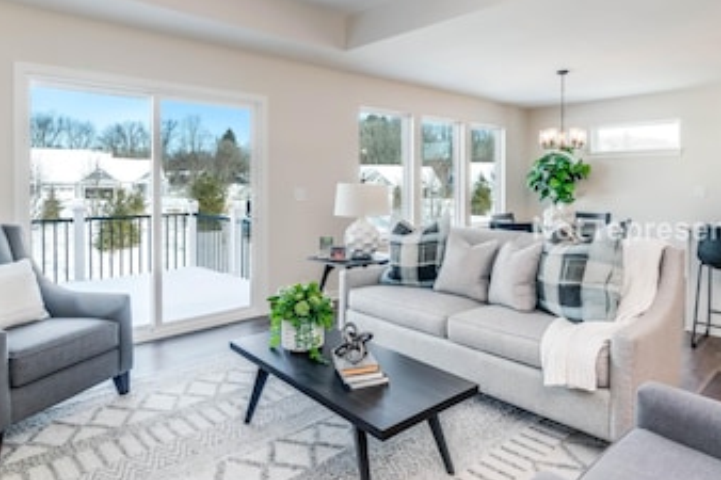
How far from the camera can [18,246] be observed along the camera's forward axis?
10.8 feet

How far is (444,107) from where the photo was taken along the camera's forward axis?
21.0 feet

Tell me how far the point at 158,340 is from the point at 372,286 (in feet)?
5.54

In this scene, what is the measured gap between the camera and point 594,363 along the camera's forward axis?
228 cm

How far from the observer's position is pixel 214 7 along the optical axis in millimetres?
3666

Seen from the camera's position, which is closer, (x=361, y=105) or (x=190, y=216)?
(x=190, y=216)

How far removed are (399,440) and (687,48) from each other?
409cm

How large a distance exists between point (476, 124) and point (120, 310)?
17.1 ft

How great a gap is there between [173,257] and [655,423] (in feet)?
12.3

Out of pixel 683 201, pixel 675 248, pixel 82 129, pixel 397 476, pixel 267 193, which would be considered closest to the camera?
pixel 397 476

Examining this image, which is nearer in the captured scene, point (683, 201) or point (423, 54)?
point (423, 54)

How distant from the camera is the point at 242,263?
4.86 m

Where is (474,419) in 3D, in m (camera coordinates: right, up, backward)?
(0.60, -0.90, -2.68)

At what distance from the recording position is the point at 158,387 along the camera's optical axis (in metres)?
3.19

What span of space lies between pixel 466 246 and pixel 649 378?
1463 mm

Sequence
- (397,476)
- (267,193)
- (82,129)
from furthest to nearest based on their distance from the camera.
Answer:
(267,193) > (82,129) > (397,476)

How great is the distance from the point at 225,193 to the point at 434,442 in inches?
119

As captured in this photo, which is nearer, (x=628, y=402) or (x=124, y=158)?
(x=628, y=402)

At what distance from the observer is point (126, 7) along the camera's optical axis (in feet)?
11.4

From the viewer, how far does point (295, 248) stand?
5.04 metres

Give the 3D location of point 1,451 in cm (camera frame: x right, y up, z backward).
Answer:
(-155, -91, -249)

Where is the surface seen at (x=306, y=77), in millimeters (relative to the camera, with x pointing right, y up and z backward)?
(-490, 1567, -4973)

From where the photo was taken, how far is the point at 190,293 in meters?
4.62
